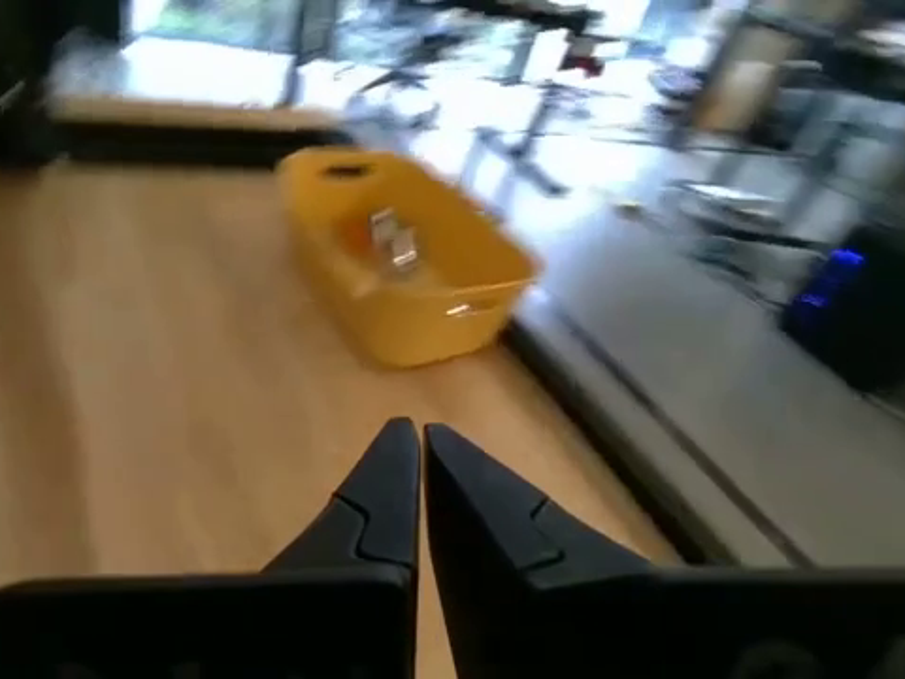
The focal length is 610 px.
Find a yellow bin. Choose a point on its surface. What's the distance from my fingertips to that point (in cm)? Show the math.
Where the fingertips would meet: at (434, 444), depth ~ 10.9 cm
Yellow bin: at (421, 319), depth ~ 40.9 cm
Ahead = object depth - fingertip depth = 40.9 - 10.9 = 30.0 cm
Right of the fingertips ~ 2.1 cm
Down from the fingertips ~ -3.2 cm
Distance = sqrt(ahead**2 + right**2 + down**2) = sqrt(30.0**2 + 2.1**2 + (-3.2)**2) = 30.2 cm
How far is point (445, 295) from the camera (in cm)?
39.7
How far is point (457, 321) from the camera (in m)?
0.42
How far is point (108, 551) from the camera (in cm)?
29.4
